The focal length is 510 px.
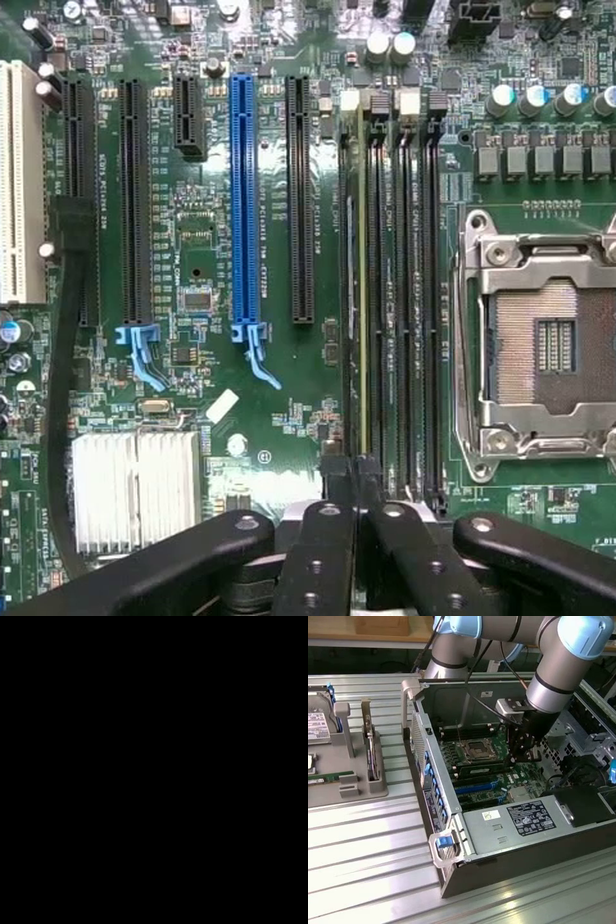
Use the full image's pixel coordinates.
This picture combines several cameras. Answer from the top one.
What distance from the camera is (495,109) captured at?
0.620 feet

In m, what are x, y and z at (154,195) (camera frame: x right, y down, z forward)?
(-0.059, -0.043, 0.194)

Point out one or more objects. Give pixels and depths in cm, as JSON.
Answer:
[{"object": "processor socket", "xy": [553, 343], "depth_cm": 19.1}]

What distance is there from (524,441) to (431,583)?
0.126m

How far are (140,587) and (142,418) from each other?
0.120 m

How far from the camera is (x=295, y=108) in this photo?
0.617 ft

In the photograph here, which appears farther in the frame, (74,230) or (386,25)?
(386,25)

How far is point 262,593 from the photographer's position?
0.094 m

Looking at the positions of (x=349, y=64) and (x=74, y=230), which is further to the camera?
(x=349, y=64)

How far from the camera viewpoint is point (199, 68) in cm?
19.4

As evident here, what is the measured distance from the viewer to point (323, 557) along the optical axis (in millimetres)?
86

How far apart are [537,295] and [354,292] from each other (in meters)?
0.069

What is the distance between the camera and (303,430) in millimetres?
193

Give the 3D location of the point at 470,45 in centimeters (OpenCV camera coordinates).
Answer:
(6.2, -10.1, 19.3)

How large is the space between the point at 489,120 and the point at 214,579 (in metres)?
0.180

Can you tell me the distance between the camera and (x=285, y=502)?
0.632ft

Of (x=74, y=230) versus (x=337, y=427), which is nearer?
(x=74, y=230)

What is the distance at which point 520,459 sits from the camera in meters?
0.188
